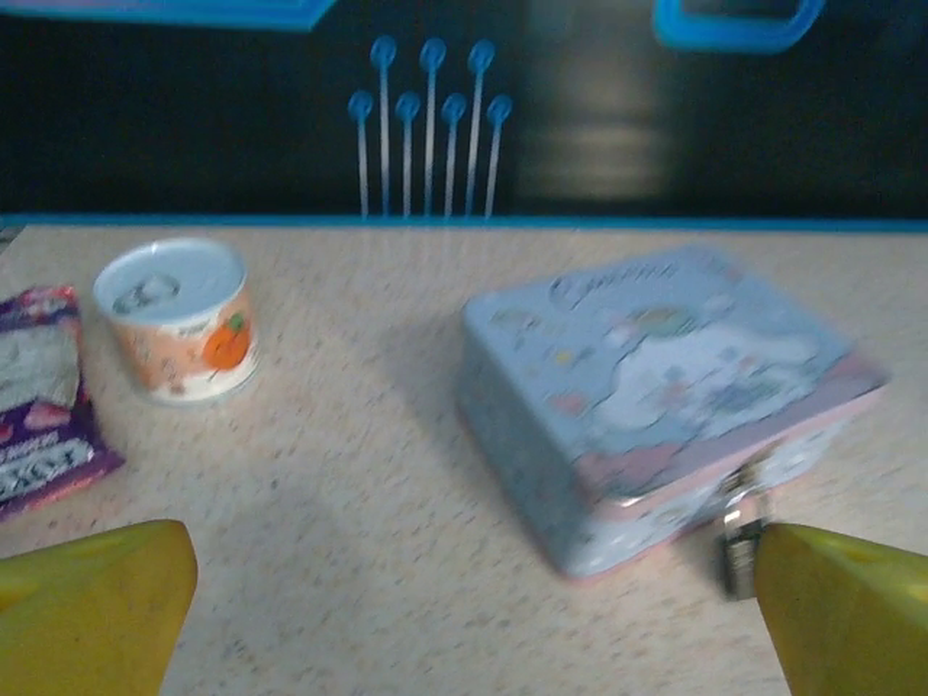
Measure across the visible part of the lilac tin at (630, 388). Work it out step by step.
Real size ≈ 18.4 cm
Opposite edges: (489, 460), (796, 305)
Size in the image = √((796 - 489)² + (460 - 305)²) = 344 px
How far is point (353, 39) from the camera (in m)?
0.414
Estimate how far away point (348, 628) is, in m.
0.236
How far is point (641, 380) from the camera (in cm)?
25.2
